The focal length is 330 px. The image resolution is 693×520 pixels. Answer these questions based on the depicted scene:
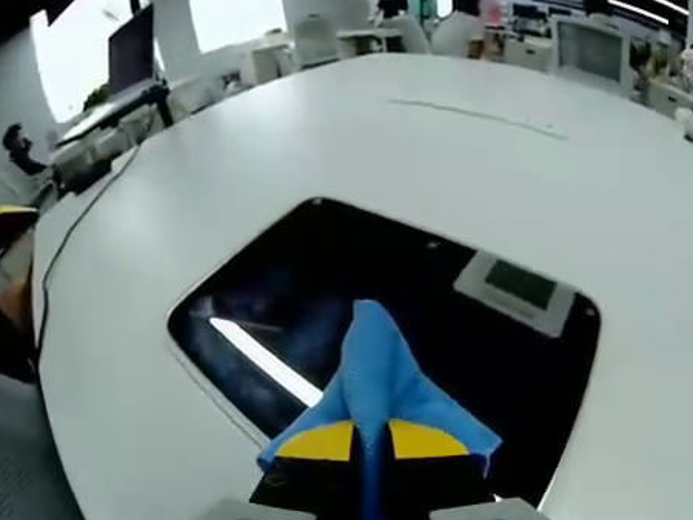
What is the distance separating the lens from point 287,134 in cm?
41.0

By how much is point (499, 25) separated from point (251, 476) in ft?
9.851

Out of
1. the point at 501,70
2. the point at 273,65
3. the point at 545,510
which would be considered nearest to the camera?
the point at 545,510

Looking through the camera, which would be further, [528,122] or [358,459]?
[528,122]

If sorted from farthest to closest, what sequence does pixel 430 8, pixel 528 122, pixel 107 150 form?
1. pixel 430 8
2. pixel 107 150
3. pixel 528 122

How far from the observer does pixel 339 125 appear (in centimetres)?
40.7

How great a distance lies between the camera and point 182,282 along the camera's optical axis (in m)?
0.218

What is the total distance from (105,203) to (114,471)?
1.306 ft

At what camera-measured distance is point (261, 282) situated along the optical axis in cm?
19.8

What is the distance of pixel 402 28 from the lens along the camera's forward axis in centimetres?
169.0

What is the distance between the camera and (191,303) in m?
0.192

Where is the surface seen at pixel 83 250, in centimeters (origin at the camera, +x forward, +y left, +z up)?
(29.0, 30.6, 1.7)

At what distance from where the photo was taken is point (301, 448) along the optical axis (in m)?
0.082

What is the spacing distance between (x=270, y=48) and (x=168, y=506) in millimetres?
4675

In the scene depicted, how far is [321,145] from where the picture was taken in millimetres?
361

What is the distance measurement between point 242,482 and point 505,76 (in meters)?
0.880

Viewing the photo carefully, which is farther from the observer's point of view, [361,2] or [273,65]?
[361,2]

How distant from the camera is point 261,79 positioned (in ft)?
12.600

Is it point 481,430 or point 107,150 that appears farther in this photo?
point 107,150

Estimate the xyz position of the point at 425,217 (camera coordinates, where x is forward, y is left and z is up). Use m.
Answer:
(0.233, -0.058, 0.031)

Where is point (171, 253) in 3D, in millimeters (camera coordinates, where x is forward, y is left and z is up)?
(248, 147, 7)

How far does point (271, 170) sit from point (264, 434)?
270 mm

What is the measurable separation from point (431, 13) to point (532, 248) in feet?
13.025
